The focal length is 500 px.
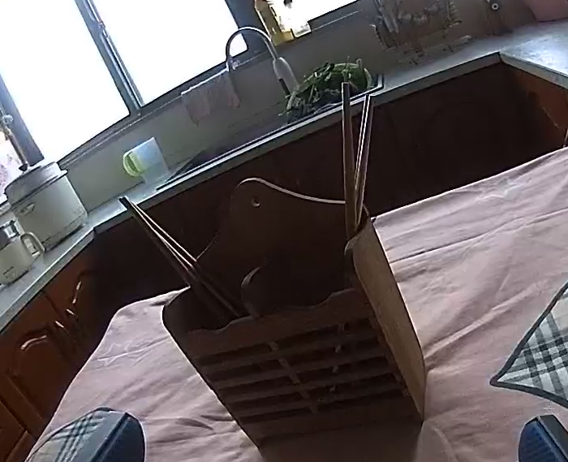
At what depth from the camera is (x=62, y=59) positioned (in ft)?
7.359

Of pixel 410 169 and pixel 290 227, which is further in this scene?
pixel 410 169

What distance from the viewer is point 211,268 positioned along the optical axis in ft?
1.254

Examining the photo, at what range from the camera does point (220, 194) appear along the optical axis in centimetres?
154.4

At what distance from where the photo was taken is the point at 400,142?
1.382 meters

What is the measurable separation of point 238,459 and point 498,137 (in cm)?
122.4

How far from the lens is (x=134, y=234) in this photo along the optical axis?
1.659 m

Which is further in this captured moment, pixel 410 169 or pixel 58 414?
pixel 410 169

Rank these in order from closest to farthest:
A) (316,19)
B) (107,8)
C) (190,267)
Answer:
(190,267)
(316,19)
(107,8)

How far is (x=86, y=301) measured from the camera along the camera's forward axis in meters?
1.532

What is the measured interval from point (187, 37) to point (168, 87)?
0.252 meters

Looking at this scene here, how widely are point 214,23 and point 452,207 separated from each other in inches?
70.97

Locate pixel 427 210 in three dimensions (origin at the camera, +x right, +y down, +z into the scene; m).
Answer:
(0.183, -0.028, 0.625)

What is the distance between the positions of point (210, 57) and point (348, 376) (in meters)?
2.053

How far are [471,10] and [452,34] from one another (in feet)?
0.382

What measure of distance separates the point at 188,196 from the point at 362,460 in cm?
133.1

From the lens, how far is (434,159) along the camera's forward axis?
138.1cm

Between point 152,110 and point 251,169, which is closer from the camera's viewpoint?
point 251,169

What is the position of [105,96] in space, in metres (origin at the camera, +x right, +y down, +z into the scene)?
(-0.879, -0.667, 2.283)

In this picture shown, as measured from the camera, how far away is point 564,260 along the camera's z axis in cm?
39.2

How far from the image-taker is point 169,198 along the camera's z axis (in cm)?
158.1

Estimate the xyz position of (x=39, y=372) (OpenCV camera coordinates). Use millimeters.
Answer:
(-700, 380, 1253)

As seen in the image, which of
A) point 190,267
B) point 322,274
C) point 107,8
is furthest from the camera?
point 107,8
